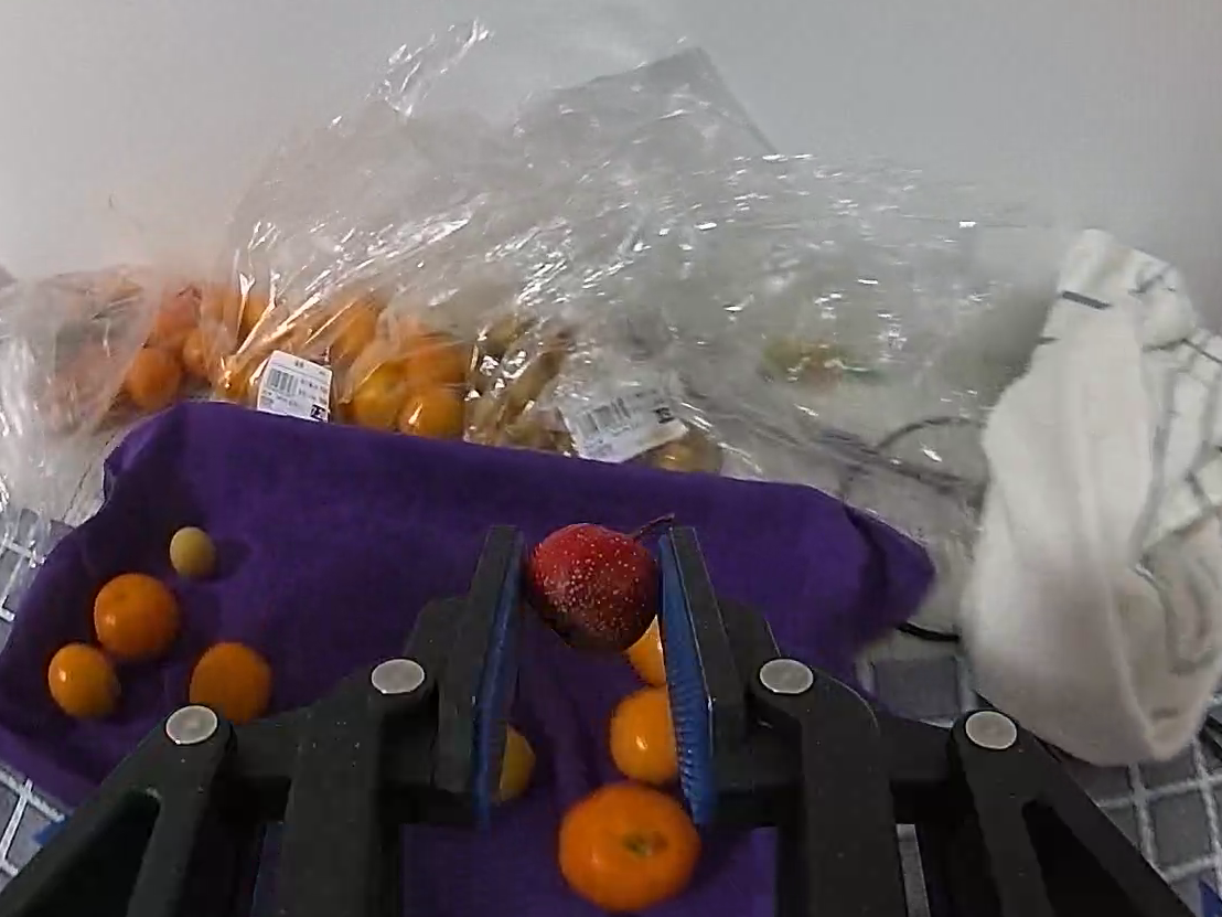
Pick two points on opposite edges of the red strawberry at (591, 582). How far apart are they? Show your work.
Real size ≈ 2.1 cm
Endpoints: (583, 648), (599, 525)
Size in the image = √((599 − 583)² + (648 − 525)²) = 124 px
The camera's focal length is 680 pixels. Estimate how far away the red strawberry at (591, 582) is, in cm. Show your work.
Distance = focal length × real size / size in the image = 680 × 2.1 / 124 = 11.5 cm
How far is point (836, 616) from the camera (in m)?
0.224
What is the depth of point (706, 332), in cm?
32.6
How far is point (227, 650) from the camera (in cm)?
21.8
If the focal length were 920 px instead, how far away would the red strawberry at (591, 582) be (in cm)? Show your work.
Distance = focal length × real size / size in the image = 920 × 2.1 / 124 = 15.6 cm
